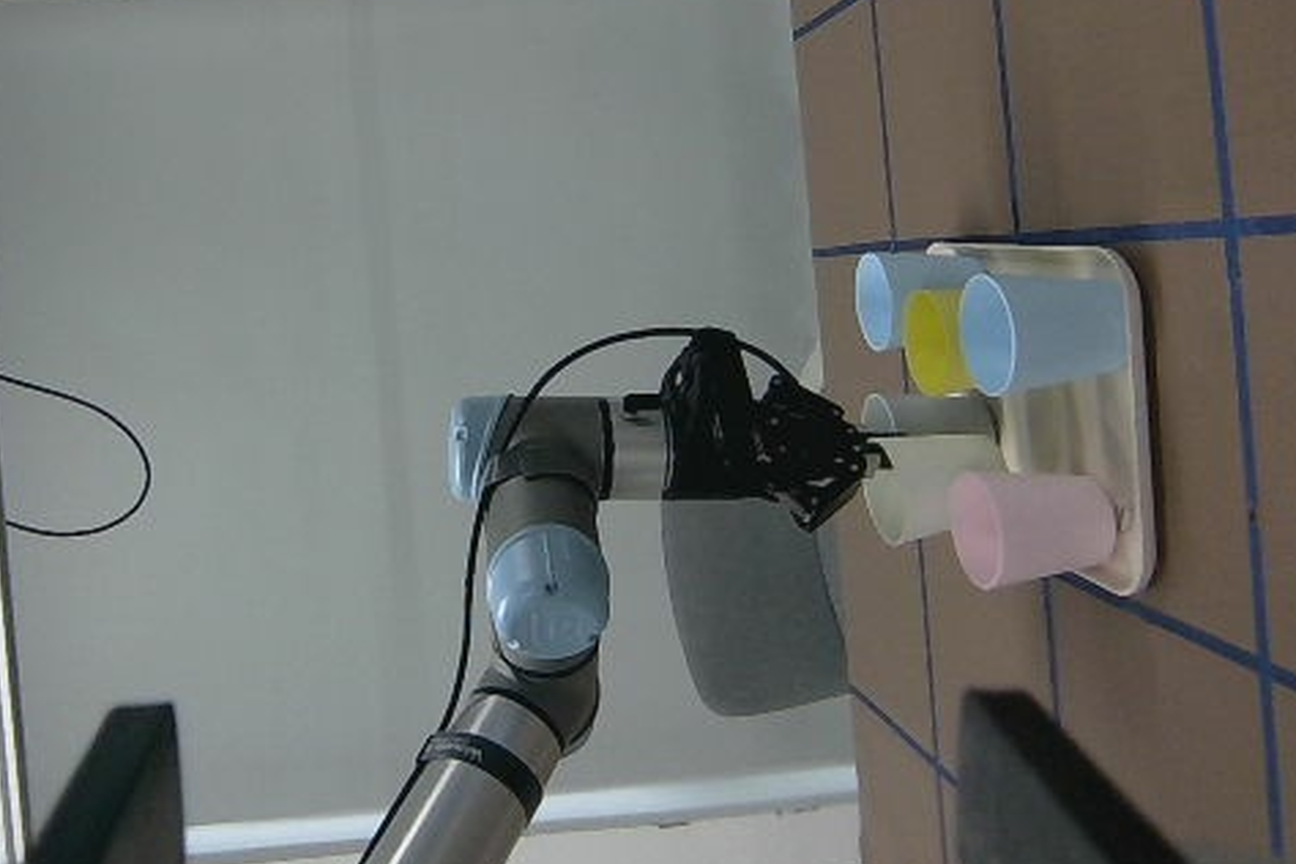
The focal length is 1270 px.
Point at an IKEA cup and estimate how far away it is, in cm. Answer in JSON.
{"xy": [1037, 334], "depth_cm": 75.7}
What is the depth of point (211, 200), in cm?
260.0
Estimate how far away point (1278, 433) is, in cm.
65.6
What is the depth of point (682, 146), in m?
2.62
